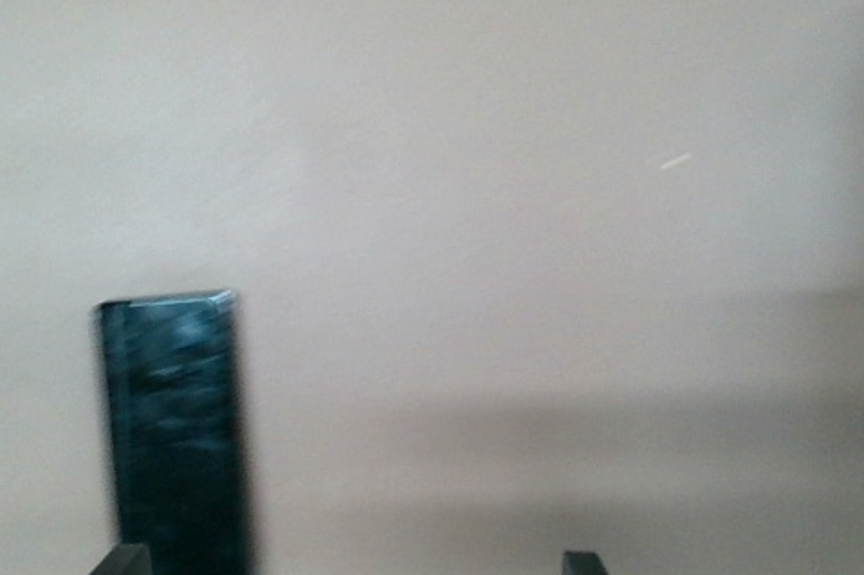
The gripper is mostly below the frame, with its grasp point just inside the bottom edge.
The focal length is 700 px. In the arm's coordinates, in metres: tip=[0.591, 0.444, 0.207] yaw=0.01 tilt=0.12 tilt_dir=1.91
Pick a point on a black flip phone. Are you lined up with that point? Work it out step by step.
Black flip phone: at (170, 346)
Where the gripper would land: (399, 426)
Gap right in the image ≈ -0.121 m
Gap up in the image ≈ 0.043 m
Image right, in the arm's axes = (cos(yaw), sin(yaw)) = (cos(0.01), sin(0.01)) = (1.000, 0.010)
Image up, in the arm's axes = (-sin(yaw), cos(yaw)) = (-0.010, 1.000)
Move = gap right * image right + gap up * image up = -0.121 * (1.000, 0.010) + 0.043 * (-0.010, 1.000) = (-0.121, 0.042) m
New position = tip + move = (0.591, 0.444) + (-0.121, 0.042) = (0.470, 0.486) m
Length of the move = sqrt((-0.121)^2 + 0.042^2) = 0.128 m
Lined up (within 0.02 m)? 0.128 >= 0.02, so no
